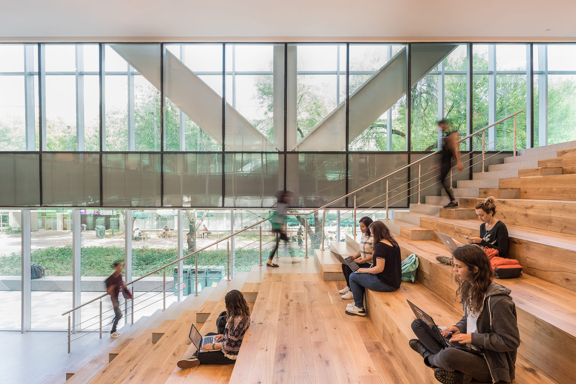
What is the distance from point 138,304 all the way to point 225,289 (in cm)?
411

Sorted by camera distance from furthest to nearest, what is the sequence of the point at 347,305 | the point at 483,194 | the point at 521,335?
the point at 483,194 > the point at 347,305 > the point at 521,335

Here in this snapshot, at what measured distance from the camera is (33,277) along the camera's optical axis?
738 cm

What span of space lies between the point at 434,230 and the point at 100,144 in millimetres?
7479

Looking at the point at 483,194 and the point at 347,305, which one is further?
the point at 483,194

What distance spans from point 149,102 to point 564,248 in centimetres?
764

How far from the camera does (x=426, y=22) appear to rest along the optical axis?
5.92m

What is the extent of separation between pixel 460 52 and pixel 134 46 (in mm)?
7738

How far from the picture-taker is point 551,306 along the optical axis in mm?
2053

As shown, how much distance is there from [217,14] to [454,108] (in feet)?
18.5

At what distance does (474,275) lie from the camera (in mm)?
1722

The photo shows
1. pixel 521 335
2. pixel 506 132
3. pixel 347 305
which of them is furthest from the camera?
pixel 506 132

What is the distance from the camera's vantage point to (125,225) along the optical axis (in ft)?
24.4

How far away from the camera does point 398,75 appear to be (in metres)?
6.63

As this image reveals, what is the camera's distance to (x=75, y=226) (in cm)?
729

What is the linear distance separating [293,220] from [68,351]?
5926 millimetres

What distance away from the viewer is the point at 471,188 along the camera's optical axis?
5574 millimetres

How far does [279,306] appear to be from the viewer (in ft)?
12.3

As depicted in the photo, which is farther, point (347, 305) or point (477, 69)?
point (477, 69)

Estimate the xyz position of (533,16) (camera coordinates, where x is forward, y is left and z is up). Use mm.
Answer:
(5617, -4958, 3545)

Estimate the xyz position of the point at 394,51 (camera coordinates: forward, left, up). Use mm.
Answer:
(6629, -2539, 3346)

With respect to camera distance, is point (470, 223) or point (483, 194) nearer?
point (470, 223)

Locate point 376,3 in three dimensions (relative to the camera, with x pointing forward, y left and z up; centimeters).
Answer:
(526, -168, 357)
